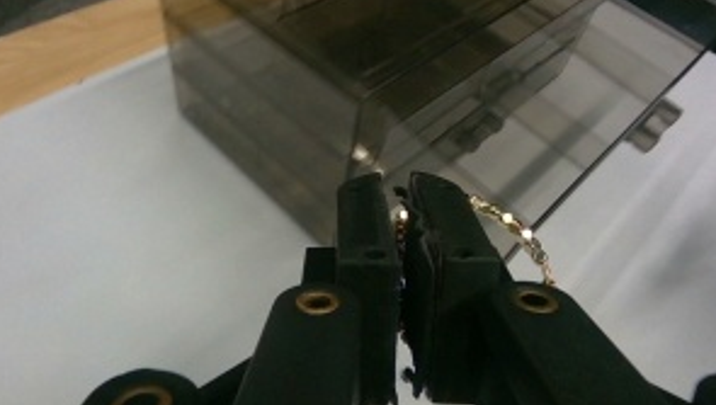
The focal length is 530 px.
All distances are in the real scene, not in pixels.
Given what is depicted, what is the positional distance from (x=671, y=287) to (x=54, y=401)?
309 millimetres

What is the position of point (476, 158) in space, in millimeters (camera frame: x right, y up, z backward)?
(74, 27, -330)

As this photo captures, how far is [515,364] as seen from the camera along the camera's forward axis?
0.06 metres

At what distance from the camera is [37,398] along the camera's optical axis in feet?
0.70

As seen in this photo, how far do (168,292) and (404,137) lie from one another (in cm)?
13.4

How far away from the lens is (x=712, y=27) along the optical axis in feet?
0.98

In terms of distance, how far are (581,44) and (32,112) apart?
1.089 ft

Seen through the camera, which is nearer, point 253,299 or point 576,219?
point 253,299

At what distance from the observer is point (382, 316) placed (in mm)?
79

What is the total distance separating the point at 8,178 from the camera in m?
0.27

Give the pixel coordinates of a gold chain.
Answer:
[518, 226]

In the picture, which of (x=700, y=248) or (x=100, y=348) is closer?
(x=100, y=348)

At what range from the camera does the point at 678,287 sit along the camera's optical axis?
0.29 m

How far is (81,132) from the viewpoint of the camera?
298 millimetres

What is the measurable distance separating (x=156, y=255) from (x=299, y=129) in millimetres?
99

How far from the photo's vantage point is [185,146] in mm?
303

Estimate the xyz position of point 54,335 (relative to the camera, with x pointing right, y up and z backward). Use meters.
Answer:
(-0.134, -0.059, -0.229)

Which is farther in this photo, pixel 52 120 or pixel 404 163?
pixel 52 120
